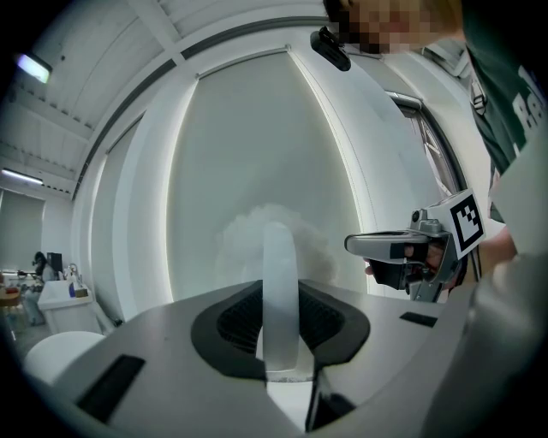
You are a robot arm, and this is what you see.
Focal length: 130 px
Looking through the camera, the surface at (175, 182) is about 0.498 m away.
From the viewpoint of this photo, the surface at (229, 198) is 0.444 m away.
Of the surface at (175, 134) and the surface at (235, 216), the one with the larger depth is the surface at (175, 134).
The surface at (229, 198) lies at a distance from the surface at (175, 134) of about 0.559 m.
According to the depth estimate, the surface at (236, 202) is 0.438 m from the camera.
